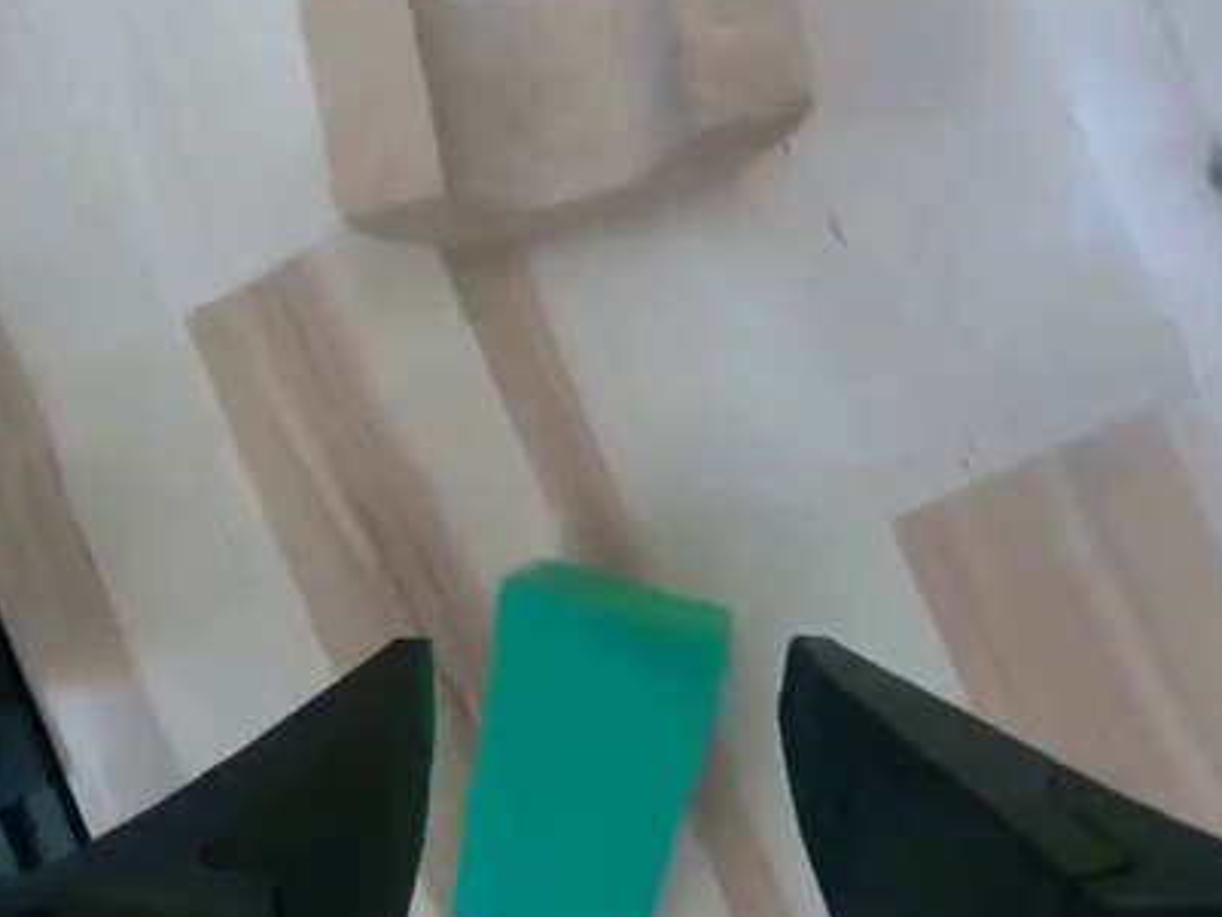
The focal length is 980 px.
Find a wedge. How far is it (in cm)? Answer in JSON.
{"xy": [586, 760], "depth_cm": 12.6}
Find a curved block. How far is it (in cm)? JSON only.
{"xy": [553, 83], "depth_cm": 11.9}
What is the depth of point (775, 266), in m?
0.135
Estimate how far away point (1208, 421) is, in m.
0.125
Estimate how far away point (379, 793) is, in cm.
7.8
